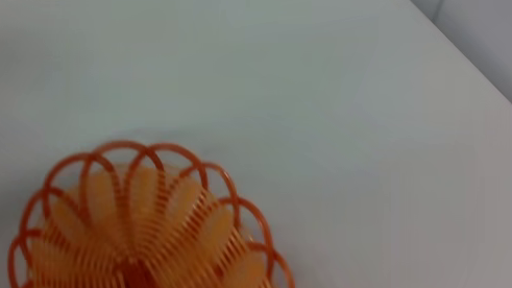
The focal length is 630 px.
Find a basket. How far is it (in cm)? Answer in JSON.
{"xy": [135, 255], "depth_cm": 33.1}
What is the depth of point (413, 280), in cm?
33.9
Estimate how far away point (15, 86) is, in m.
0.426
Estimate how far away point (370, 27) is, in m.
0.471
